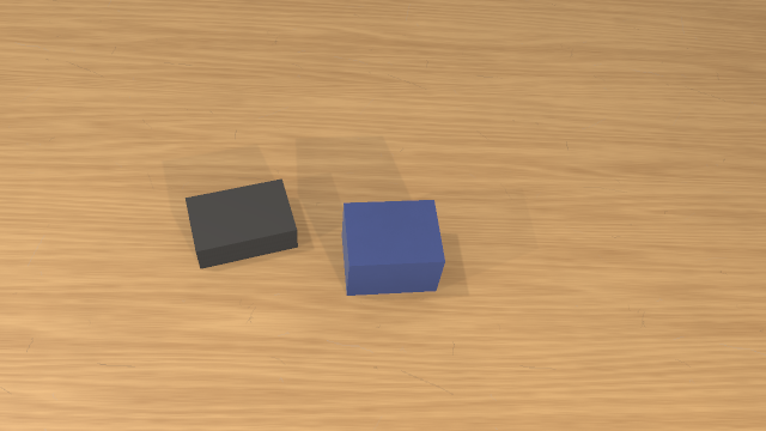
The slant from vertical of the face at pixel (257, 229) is 90 degrees.
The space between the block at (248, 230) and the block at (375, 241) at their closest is 3 cm.
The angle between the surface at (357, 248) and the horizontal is 0 degrees.
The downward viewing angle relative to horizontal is 55 degrees.
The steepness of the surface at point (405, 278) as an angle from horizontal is 90 degrees.
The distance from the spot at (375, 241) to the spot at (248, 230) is 9 cm.
